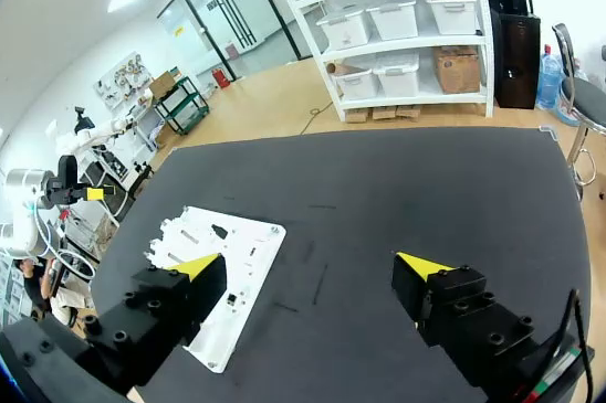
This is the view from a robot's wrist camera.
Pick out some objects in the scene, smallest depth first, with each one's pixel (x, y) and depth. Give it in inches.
1. white plastic panel: [249, 247]; 13.9 in
2. brown cardboard box: [457, 67]; 42.8 in
3. white plastic bin: [346, 28]; 44.7 in
4. white plastic bin: [397, 74]; 49.4 in
5. brown cardboard box: [413, 112]; 54.9 in
6. white plastic bin: [354, 86]; 57.2 in
7. brown cardboard box: [380, 113]; 60.3 in
8. brown cardboard box: [354, 116]; 64.1 in
9. brown cardboard box: [164, 83]; 97.6 in
10. red fire extinguisher box: [220, 77]; 126.0 in

